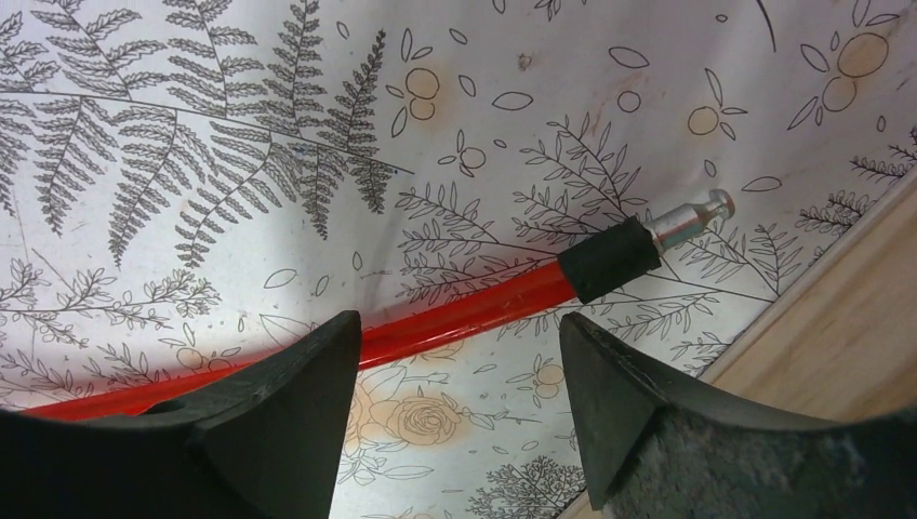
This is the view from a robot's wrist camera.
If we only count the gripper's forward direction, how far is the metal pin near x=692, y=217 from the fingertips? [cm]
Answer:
about 1.8 centimetres
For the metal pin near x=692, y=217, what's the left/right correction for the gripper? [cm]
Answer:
6.9 centimetres right
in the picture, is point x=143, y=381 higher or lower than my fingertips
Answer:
lower
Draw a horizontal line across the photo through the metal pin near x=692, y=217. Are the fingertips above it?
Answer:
no
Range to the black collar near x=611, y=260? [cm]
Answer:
about 13.7 centimetres
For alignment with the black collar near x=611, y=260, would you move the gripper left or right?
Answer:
right
